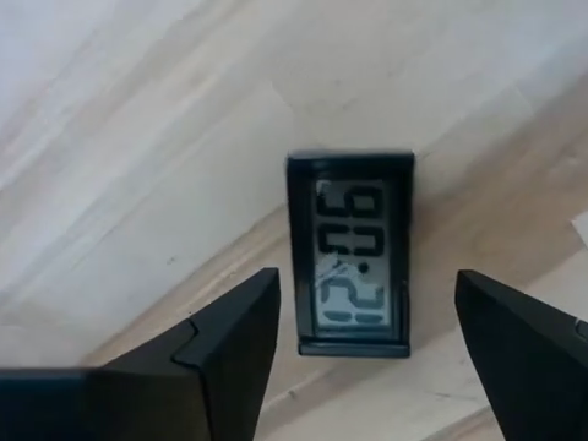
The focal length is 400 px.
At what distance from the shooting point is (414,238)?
131 millimetres

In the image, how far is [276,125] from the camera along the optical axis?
0.13 metres

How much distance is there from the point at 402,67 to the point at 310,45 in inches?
1.14

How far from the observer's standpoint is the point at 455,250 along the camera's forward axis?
129 mm

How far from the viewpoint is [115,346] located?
0.532 ft

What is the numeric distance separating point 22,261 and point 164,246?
0.06 m

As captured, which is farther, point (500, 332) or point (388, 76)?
point (388, 76)

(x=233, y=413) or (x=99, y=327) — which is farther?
(x=99, y=327)

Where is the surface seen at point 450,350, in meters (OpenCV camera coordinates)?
(0.057, 0.047, 0.138)

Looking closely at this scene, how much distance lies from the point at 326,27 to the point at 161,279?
104 millimetres

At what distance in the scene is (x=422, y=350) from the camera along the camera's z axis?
14.0cm

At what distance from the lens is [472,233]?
0.13 metres

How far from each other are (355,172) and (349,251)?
0.03m

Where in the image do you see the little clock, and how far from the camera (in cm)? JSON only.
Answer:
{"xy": [350, 250], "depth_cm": 12.3}

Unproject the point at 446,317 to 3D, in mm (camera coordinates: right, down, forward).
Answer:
(54, 34, 135)

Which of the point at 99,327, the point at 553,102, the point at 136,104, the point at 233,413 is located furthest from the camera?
the point at 99,327

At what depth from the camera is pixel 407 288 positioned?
4.89 inches

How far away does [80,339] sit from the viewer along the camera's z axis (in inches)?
6.48
